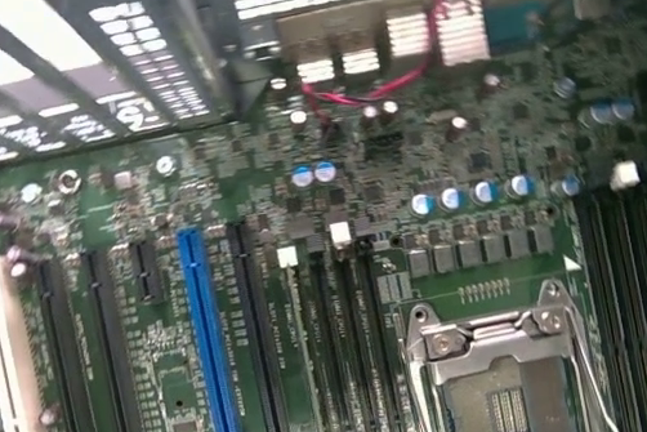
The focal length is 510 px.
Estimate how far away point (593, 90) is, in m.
0.21
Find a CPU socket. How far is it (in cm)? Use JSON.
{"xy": [516, 428], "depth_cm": 21.3}
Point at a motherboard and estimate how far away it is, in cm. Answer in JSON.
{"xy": [396, 283], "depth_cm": 21.5}
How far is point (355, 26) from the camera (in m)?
0.19
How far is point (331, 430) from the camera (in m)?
0.21
